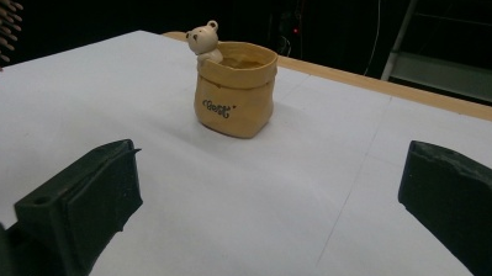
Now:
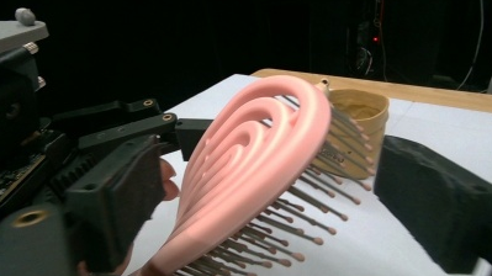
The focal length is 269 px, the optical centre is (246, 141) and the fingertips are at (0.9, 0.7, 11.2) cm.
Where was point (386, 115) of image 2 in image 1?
[273, 69]
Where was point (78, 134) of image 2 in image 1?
out of view
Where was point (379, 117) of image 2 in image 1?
[264, 69]
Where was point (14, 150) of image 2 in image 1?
out of view
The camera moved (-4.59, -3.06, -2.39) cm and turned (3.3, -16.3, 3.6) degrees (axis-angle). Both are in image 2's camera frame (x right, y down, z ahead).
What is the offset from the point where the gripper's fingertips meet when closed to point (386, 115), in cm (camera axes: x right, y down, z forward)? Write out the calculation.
Match in image 1: (273, 69)
Lens distortion: small
Corrected for the turn = (273, 69) rotated by (-3.3, 16.3, -3.6) degrees = (349, 77)
Disparity in y = 77 - 115 = -38 px
Pixels from centre = 77 - 141 = -64 px
Depth = (focal length * move down - pixels from centre * move ahead) / disparity = (269 * (-3.06) - (-64) * (-2.39)) / (-38) = (-823.14 - 152.96) / (-38) = -976.1 / (-38) = 25.7 cm
Right of the camera = (x - centre x) * depth / focal length = (386 - 246) * 25.7 / 269 = 13.4 cm
Down from the camera = (y - centre y) * depth / focal length = (115 - 141) * 25.7 / 269 = -2.5 cm
From the fingertips = (right, down, depth) - fingertips = (13.4, -2.5, 25.7) - (0.9, 0.7, 11.2) = (12.5, -3.2, 14.5) cm
Between the fingers? no
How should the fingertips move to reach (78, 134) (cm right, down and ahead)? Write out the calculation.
Match in image 1: out of view, so can't triangulate
Depth: about 13.8 cm
Right of the camera = (x - centre x) * depth / focal length = (78 - 246) * 13.8 / 269 = -8.6 cm
Down from the camera = (y - centre y) * depth / focal length = (134 - 141) * 13.8 / 269 = -0.4 cm
From the fingertips = (right, down, depth) - fingertips = (-8.6, -0.4, 13.8) - (0.9, 0.7, 11.2) = (-9.5, -1.1, 2.6) cm
Between the fingers? no
